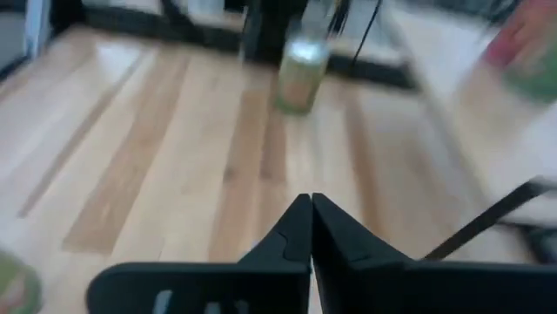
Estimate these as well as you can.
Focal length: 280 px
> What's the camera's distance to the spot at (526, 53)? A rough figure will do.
Close to 31 cm.
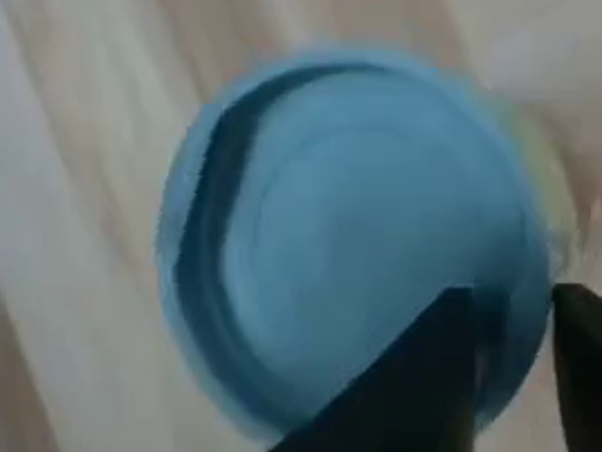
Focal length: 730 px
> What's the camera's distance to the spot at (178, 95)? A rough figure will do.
Close to 22 cm.
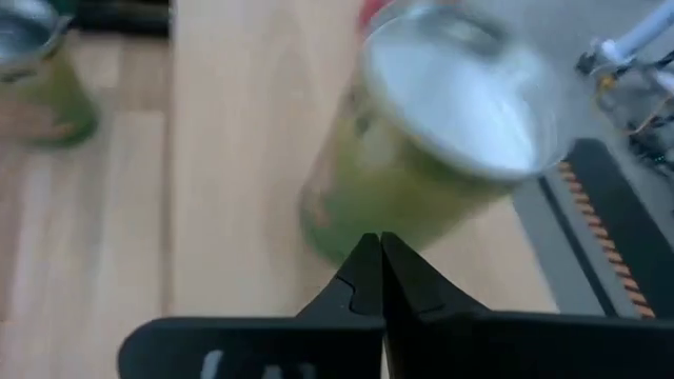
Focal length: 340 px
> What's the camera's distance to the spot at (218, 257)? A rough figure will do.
Close to 14 cm.
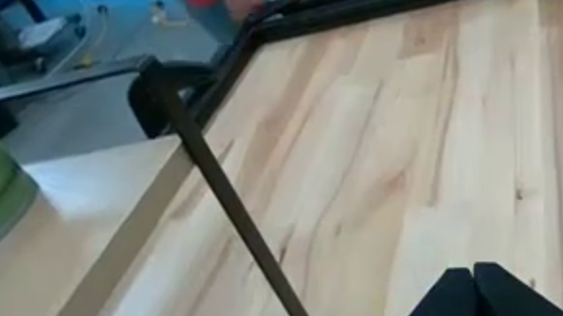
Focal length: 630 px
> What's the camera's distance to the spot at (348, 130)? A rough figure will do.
Close to 51 cm.
